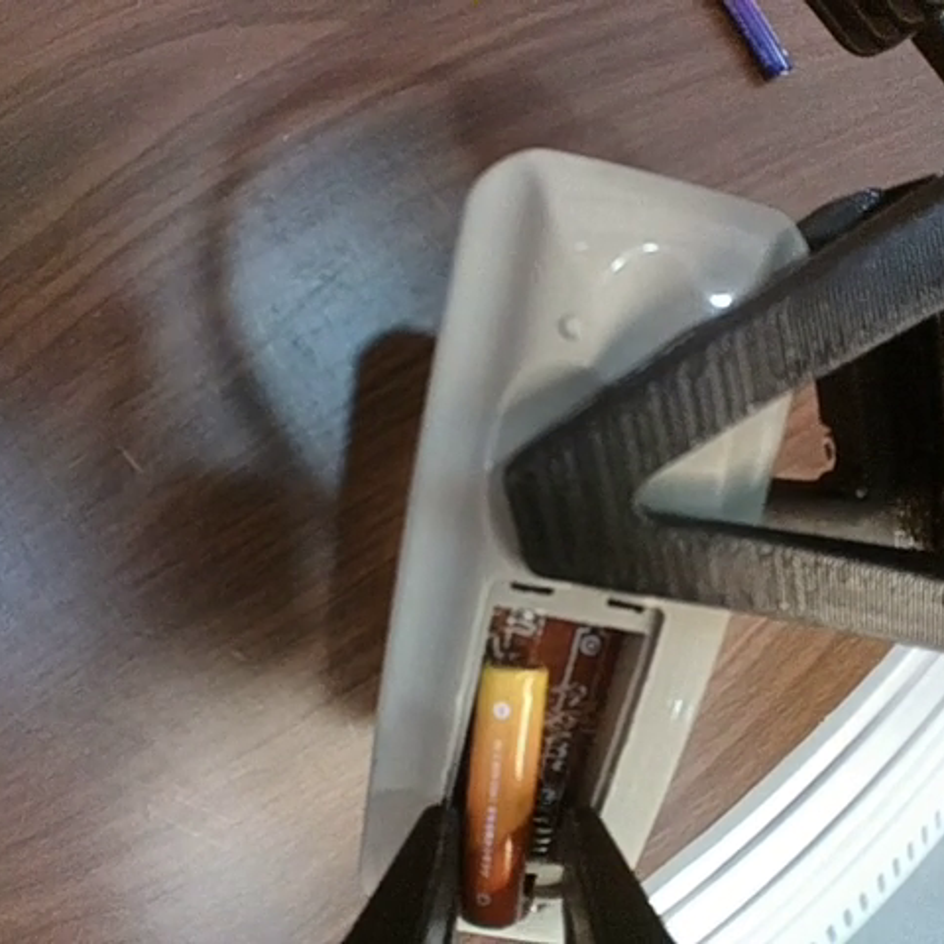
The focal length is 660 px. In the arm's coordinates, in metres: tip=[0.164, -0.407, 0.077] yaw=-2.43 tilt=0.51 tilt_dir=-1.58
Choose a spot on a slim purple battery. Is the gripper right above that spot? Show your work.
Slim purple battery: pixel (754, 28)
Going straight down, the gripper lands at: (509, 835)
Gap right in the picture ~ 0.110 m
Gap up in the picture ~ 0.207 m
Picture right, in the arm's axes = (cos(yaw), sin(yaw)) = (cos(-2.43), sin(-2.43)) = (-0.757, -0.653)
Picture up, in the arm's axes = (-sin(yaw), cos(yaw)) = (0.653, -0.757)
Move = gap right * picture right + gap up * picture up = 0.110 * (-0.757, -0.653) + 0.207 * (0.653, -0.757) = (0.052, -0.229) m
Goal = tip + move = (0.164, -0.407) + (0.052, -0.229) = (0.216, -0.636) m
Distance to move = sqrt(0.052**2 + (-0.229)**2) = 0.235 m
Lined up (within 0.02 m)? 0.235 >= 0.02, so no
